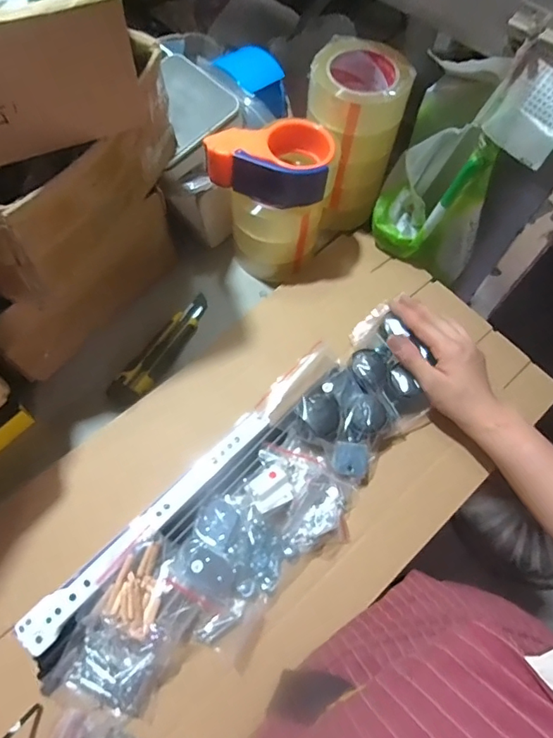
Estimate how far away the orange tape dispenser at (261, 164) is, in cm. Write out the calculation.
Opposite edges: (205, 155), (335, 155)
Actual size across the view ≈ 14.9 cm
Size in the image = 335 - 205 = 130 px
Focal length ≈ 470 px
Distance = focal length * actual size / size in the image = 470 * 14.9 / 130 = 53.9 cm
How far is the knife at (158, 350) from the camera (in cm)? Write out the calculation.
Opposite edges: (207, 305), (113, 405)
Actual size across the view ≈ 16.9 cm
Size in the image = sqrt((207 - 113)^2 + (405 - 305)^2) = 137 px
Distance = focal length * actual size / size in the image = 470 * 16.9 / 137 = 58.0 cm
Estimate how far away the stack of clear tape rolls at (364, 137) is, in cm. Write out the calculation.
Opposite edges: (379, 42), (322, 229)
Actual size across the view ≈ 25.0 cm
Size in the image = sqrt((379 - 322)^2 + (229 - 42)^2) = 195 px
Distance = focal length * actual size / size in the image = 470 * 25.0 / 195 = 60.3 cm
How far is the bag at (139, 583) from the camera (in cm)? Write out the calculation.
Opposite edges: (163, 539), (99, 614)
Actual size across the view ≈ 9.0 cm
Size in the image = sqrt((163 - 99)^2 + (614 - 539)^2) = 99 px
Distance = focal length * actual size / size in the image = 470 * 9.0 / 99 = 42.7 cm
